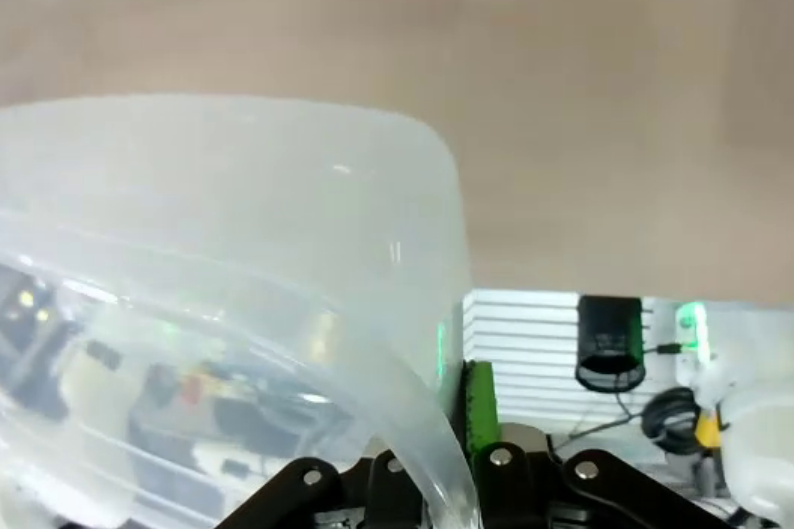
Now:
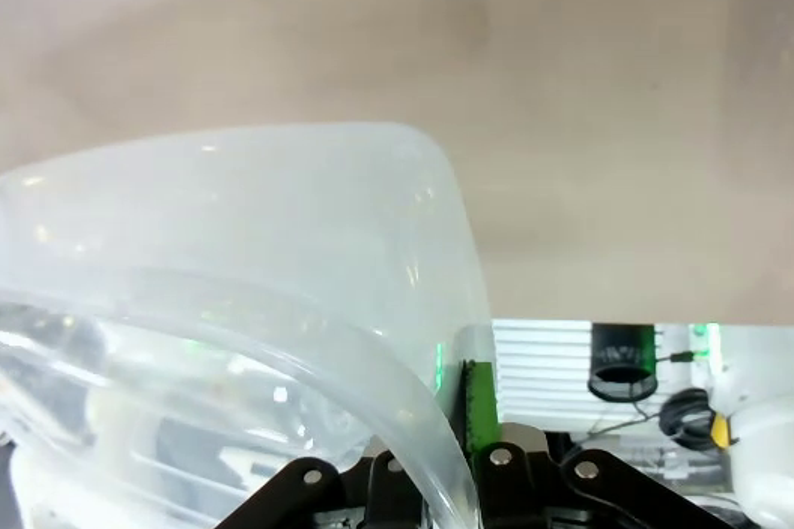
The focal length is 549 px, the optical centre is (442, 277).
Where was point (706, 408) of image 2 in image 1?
[690, 407]
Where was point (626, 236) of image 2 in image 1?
[623, 197]
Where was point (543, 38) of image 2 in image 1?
out of view
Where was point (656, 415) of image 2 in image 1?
[639, 415]
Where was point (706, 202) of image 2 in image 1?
[702, 162]
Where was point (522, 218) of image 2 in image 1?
[522, 175]
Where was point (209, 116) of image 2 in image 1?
[217, 61]
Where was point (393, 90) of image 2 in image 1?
[404, 36]
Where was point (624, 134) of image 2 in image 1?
[626, 88]
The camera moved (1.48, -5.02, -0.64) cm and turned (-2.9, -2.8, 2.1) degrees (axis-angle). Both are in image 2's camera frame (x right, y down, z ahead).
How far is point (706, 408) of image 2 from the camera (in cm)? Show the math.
Match in image 1: (690, 407)
Lens distortion: too large to triangulate
Depth: about 71.7 cm
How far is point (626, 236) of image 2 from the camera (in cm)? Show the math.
Match in image 1: (623, 197)
Lens distortion: too large to triangulate
Depth: about 35.9 cm
